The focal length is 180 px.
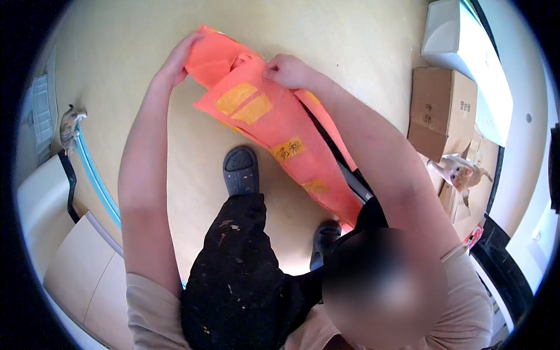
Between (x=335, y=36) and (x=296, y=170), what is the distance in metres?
0.411

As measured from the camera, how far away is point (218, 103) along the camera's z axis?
0.336 m

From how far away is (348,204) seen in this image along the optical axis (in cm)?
49.0

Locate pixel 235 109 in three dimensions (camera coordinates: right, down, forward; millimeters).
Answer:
(-115, -125, 356)

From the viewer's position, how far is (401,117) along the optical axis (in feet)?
1.740

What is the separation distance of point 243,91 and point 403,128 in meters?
0.551

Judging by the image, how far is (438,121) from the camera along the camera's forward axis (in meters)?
0.396

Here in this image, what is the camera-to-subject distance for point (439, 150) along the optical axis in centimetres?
41.5

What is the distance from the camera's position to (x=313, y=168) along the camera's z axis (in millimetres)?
444

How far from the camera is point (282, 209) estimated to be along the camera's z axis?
62.7 cm

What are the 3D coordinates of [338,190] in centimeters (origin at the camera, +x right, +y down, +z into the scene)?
(13.1, 5.8, 46.9)

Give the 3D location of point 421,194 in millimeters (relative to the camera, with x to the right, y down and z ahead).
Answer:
(162, 32, 177)

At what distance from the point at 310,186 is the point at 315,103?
219 millimetres

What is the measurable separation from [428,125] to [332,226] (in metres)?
0.518

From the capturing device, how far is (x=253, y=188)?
1.728 ft

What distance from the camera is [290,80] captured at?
312mm
